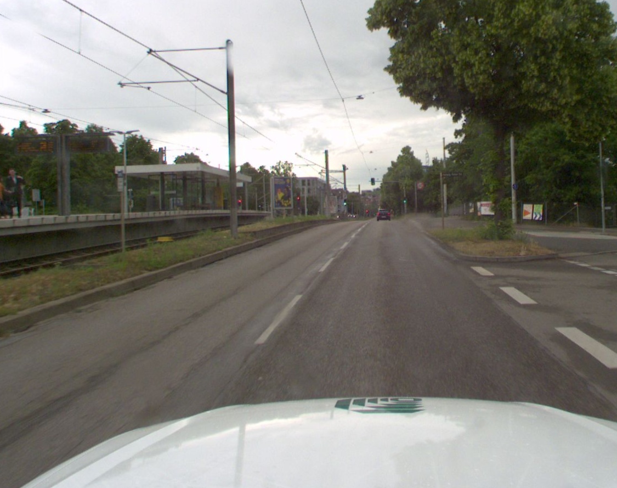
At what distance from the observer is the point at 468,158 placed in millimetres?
45129

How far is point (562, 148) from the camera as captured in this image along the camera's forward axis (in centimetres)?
3163

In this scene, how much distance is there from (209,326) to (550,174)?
32.0 metres

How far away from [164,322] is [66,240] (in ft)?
42.5

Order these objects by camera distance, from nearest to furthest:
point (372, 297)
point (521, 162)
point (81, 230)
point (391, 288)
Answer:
point (372, 297) → point (391, 288) → point (81, 230) → point (521, 162)

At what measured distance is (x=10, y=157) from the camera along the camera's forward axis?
82305 mm

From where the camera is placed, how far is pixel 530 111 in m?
15.7

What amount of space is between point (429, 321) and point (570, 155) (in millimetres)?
29488

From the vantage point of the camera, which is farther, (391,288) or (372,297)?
(391,288)

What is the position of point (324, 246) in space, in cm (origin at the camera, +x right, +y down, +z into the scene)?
(70, 5, 1887)

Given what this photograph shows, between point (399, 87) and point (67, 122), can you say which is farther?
point (67, 122)

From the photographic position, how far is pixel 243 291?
954 centimetres

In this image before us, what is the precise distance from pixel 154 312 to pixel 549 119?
42.1 ft

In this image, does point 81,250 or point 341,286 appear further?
point 81,250

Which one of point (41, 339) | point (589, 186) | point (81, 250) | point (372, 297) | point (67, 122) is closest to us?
point (41, 339)

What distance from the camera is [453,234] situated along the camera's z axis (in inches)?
791

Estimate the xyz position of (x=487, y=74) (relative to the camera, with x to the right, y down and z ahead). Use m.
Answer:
(4.97, -4.56, 13.76)

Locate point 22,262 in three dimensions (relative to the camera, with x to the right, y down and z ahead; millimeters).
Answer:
(-6918, 390, 14210)

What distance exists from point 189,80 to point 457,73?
1399cm

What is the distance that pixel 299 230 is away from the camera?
2976 centimetres

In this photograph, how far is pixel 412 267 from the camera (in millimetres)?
11723

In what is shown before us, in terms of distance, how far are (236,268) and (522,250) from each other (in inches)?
284

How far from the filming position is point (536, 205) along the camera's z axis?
34066 millimetres
